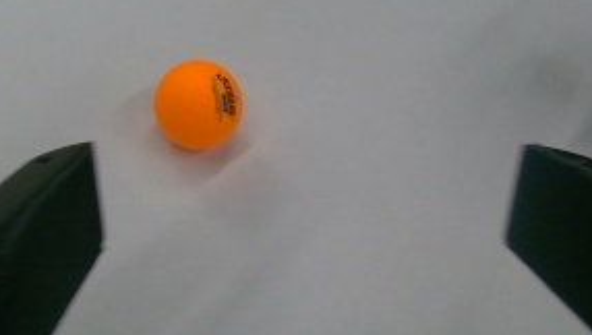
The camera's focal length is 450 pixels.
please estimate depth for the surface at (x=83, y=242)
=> 3.2 in.
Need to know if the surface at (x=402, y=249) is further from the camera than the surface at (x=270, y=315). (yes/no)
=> Yes.
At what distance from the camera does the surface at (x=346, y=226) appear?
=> 8.2 in.
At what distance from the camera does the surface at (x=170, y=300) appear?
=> 6.8 in.
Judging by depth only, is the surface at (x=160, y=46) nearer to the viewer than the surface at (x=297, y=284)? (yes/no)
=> No.
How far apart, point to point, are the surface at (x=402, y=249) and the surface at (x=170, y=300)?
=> 4.1 in.
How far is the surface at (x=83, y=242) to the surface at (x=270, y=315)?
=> 4.4 in.
